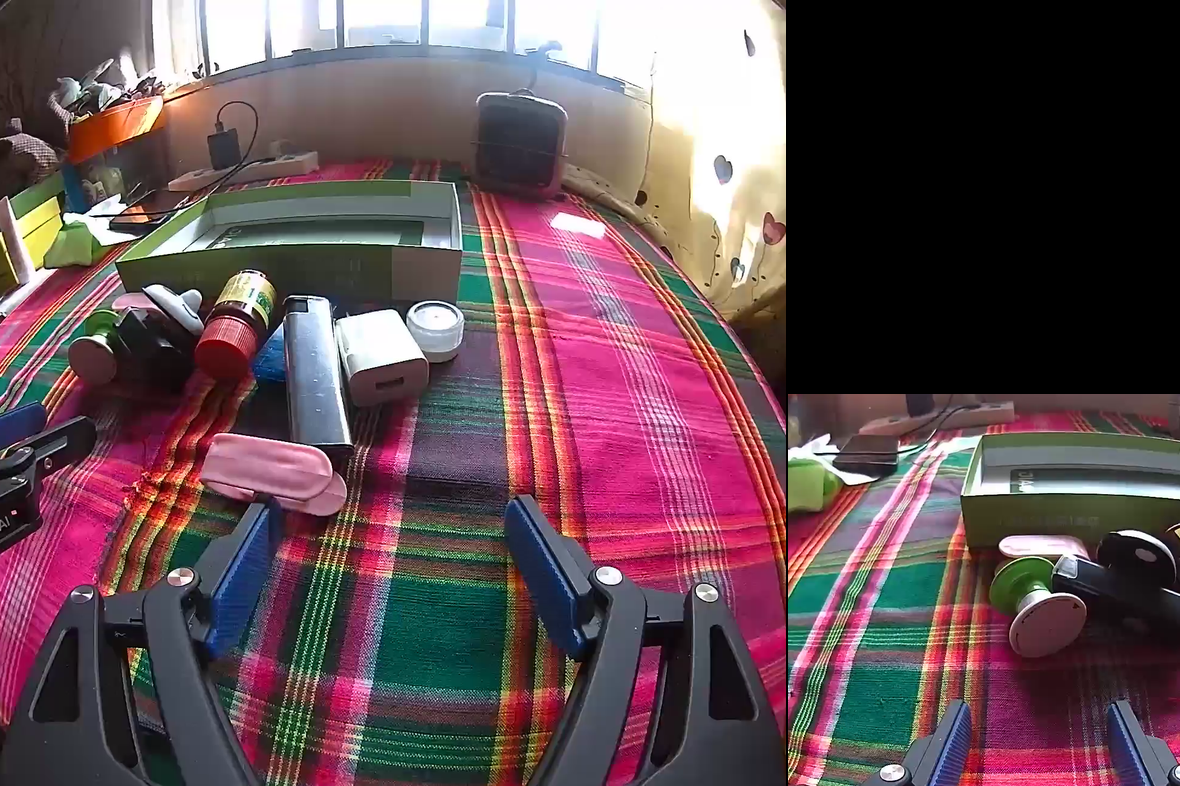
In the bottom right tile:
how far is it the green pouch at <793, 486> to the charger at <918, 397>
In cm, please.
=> 30.2 cm
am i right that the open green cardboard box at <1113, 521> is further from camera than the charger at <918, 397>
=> no
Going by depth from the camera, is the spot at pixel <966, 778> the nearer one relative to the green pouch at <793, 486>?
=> yes
